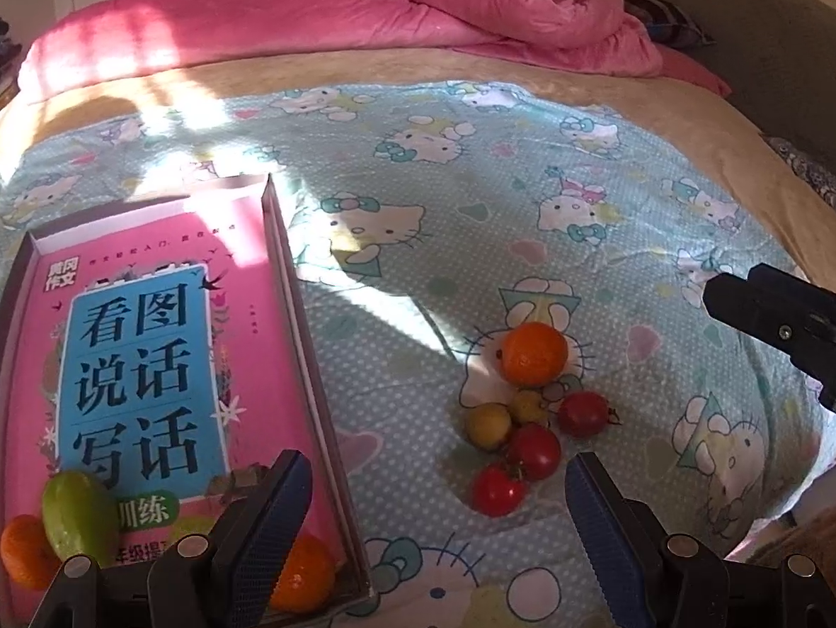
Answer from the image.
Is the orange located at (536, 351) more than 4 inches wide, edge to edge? no
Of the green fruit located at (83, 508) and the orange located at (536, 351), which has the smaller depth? the green fruit
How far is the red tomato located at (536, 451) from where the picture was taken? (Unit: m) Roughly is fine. 0.22 metres
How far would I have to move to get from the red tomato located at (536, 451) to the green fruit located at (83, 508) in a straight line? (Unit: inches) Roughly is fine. 9 inches
